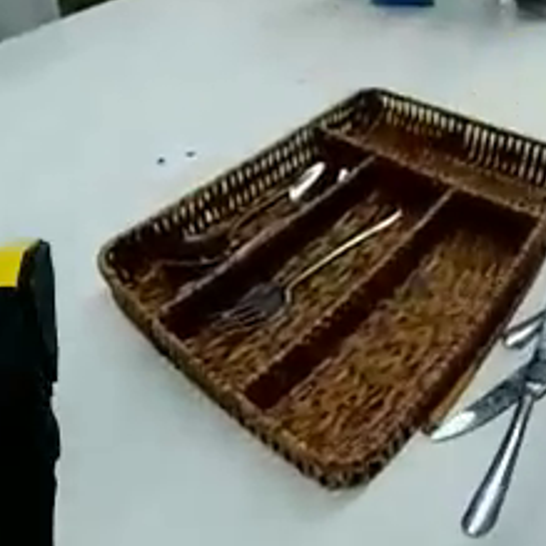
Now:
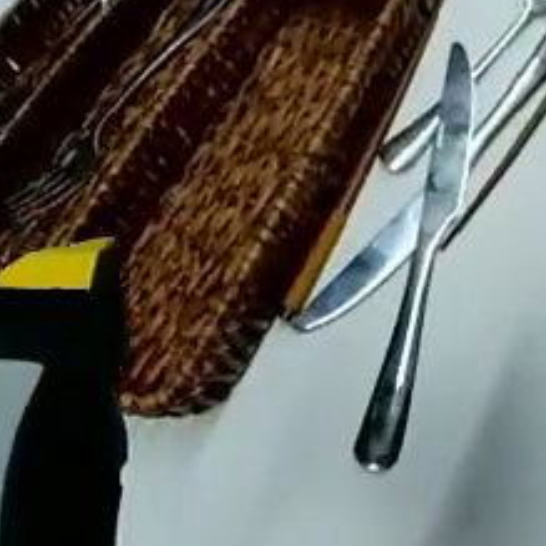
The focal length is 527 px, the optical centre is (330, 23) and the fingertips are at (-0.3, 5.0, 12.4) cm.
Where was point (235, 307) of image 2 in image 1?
[390, 421]
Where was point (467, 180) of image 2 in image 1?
out of view
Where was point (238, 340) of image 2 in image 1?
[389, 441]
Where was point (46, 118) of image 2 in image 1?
[245, 270]
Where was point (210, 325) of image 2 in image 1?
[368, 429]
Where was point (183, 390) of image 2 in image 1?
[342, 467]
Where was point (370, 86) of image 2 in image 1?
[504, 293]
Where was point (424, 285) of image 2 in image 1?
[524, 419]
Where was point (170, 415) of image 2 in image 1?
[330, 484]
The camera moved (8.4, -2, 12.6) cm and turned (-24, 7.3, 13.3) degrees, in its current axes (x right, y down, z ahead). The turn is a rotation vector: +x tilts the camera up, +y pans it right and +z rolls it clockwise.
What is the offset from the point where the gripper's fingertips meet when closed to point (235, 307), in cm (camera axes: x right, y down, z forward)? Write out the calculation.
Match in image 1: (390, 421)
Lens distortion: too large to triangulate
Estimated depth ≈ 18.3 cm
Right of the camera ≈ -3.7 cm
Down from the camera ≈ 11.1 cm
From the fingertips = (right, down, depth) − fingertips = (-3.7, 11.1, 18.3) − (-0.3, 5.0, 12.4) = (-3.4, 6.1, 5.9) cm
If I closed now, would that point be between the fingertips? no
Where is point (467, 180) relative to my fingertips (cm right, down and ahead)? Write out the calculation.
Match in image 1: out of view, so can't triangulate
Estimated depth ≈ 24.5 cm
Right of the camera ≈ 6.7 cm
Down from the camera ≈ 7.7 cm
From the fingertips = (right, down, depth) − fingertips = (6.7, 7.7, 24.5) − (-0.3, 5.0, 12.4) = (7.0, 2.7, 12.1) cm
If I closed now, would that point be between the fingertips? no
